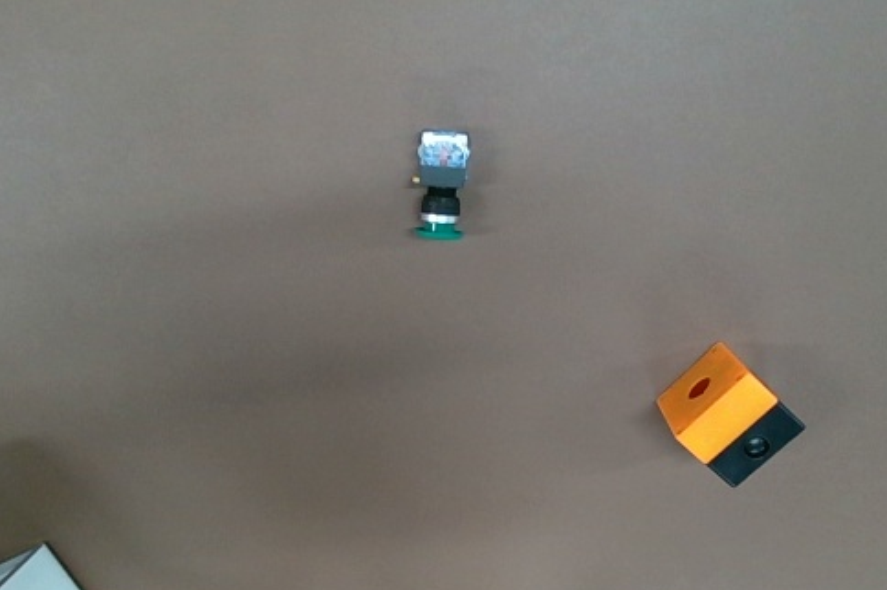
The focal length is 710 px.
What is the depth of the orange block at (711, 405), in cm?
51.1
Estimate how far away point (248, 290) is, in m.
0.581
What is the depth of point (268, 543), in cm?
67.1
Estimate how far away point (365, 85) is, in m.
0.519
